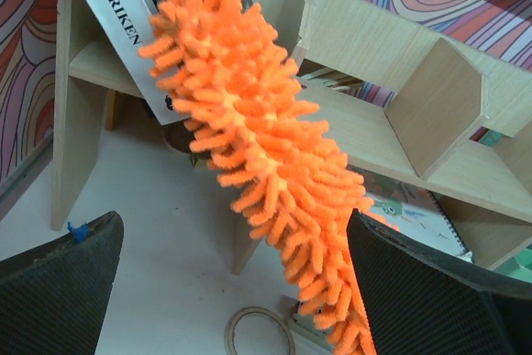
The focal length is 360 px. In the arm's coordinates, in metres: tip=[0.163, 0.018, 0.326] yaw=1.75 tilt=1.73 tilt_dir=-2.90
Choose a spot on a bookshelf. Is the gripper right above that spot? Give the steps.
Bookshelf: at (482, 181)
Where the gripper would land: below the image
Error right in the image: about 0.341 m
Error up in the image: about 0.227 m
Image right, in the arm's axes = (cos(yaw), sin(yaw)) = (cos(1.75), sin(1.75)) = (-0.178, 0.984)
Image up, in the arm's axes = (-sin(yaw), cos(yaw)) = (-0.984, -0.178)
Move = error right * image right + error up * image up = 0.341 * (-0.178, 0.984) + 0.227 * (-0.984, -0.178) = (-0.284, 0.295) m
New position = tip + move = (0.163, 0.018) + (-0.284, 0.295) = (-0.121, 0.313) m
Distance to move = sqrt((-0.284)^2 + 0.295^2) = 0.409 m
Lined up (within 0.02 m)? 0.409 >= 0.02, so no
